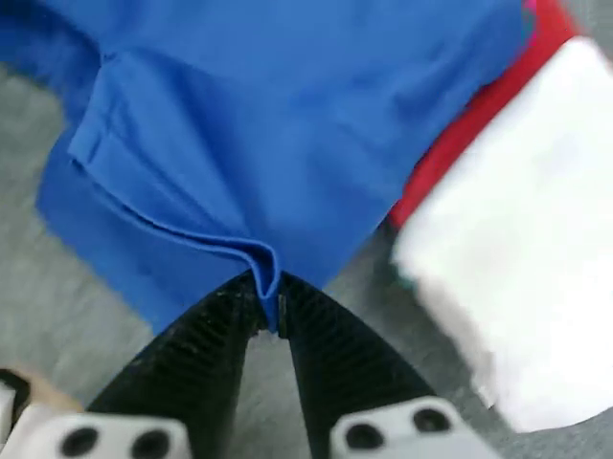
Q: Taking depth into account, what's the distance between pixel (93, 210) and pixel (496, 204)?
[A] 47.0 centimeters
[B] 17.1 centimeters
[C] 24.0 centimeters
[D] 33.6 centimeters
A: B
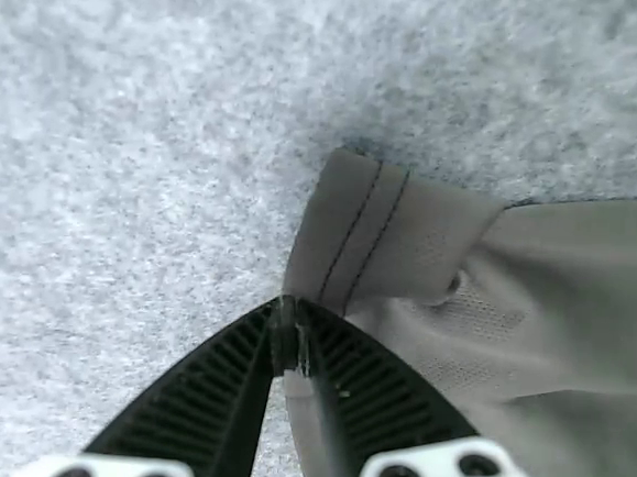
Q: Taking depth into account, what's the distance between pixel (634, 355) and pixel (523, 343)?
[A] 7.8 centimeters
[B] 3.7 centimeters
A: B
